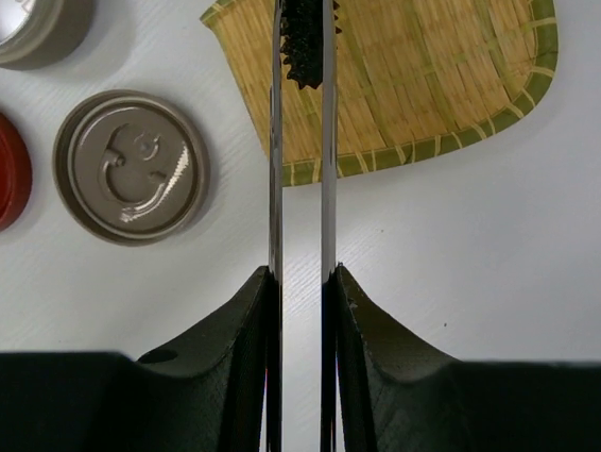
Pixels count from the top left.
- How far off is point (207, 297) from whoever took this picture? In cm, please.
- 34 centimeters.
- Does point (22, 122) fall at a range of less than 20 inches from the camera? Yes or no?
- Yes.
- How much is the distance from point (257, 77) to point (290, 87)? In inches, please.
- 1 inch.
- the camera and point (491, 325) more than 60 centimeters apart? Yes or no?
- No.
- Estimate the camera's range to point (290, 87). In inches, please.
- 11 inches.
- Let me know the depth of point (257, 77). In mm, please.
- 285 millimeters.
